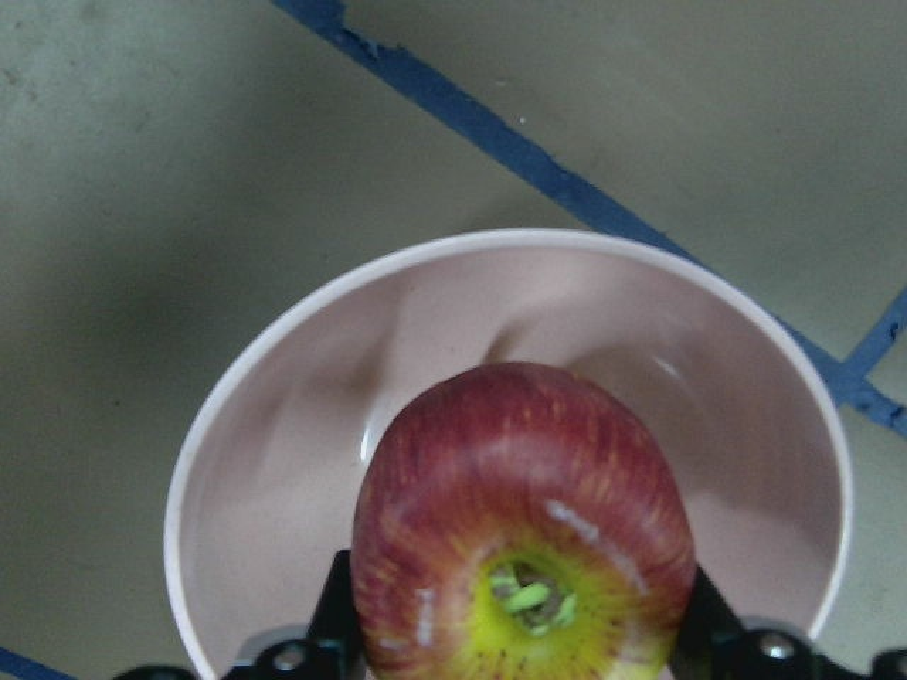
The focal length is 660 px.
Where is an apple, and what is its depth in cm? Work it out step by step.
Location: (525, 539)
Opposite edges: (355, 521), (688, 521)
Apparent span = 688 − 355 = 333 px
Physical span ≈ 6.6 cm
Distance = focal length × physical span / apparent span = 660 × 6.6 / 333 = 13.1 cm
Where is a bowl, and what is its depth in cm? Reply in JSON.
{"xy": [734, 404], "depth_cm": 18.0}
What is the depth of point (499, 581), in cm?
12.7
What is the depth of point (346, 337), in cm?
19.6
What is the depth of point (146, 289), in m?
0.189
